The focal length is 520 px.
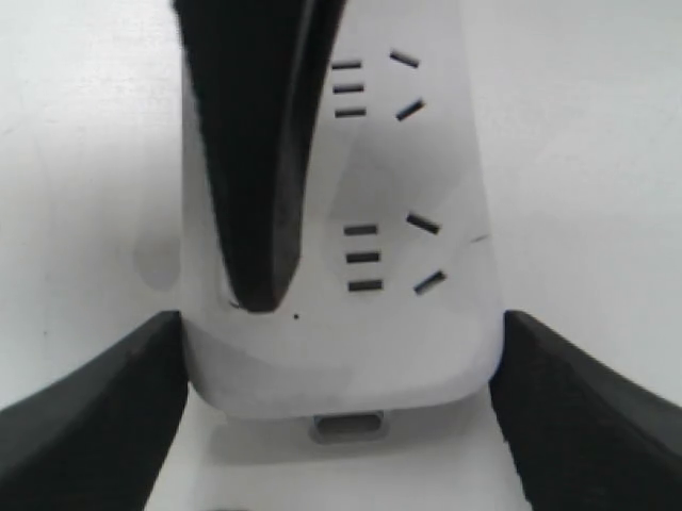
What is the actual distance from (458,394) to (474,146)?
0.182 feet

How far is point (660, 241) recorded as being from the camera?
145mm

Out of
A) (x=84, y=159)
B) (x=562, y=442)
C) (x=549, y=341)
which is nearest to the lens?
(x=562, y=442)

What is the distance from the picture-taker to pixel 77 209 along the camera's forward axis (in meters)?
0.148

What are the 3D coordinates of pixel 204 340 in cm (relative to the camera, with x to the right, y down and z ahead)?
(-2.6, 2.1, 10.0)

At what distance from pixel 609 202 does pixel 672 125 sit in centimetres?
3.2

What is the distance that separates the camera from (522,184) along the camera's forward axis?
0.491ft

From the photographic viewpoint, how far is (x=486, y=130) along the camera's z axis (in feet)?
0.506

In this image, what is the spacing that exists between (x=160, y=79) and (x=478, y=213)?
0.103 meters

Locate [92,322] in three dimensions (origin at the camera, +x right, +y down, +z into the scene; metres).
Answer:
(-0.065, 0.024, 0.140)

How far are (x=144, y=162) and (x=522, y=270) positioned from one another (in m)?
0.110

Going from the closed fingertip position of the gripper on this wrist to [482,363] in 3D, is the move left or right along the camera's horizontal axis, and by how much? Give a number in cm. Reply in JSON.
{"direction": "right", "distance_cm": 2.3}

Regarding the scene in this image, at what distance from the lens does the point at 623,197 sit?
149 millimetres

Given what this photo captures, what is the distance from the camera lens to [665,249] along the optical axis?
0.145m

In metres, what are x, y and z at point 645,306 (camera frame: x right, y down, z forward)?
(0.081, 0.020, 0.141)

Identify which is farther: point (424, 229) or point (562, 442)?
point (424, 229)

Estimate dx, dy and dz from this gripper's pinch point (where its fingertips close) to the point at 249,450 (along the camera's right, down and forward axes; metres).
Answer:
(-0.024, 0.022, 0.010)

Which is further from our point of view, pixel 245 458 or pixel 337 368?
pixel 245 458

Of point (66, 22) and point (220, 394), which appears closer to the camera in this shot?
point (220, 394)

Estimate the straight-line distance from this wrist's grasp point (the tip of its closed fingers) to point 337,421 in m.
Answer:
0.015

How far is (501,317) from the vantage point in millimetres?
112

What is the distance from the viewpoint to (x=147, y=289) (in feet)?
0.464

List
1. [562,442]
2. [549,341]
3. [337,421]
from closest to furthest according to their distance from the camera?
[562,442], [549,341], [337,421]

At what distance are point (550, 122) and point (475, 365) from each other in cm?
9.0

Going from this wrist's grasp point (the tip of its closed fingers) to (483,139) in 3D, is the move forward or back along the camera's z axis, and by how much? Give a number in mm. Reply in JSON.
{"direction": "forward", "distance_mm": 34}

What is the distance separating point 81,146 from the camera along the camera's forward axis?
153mm
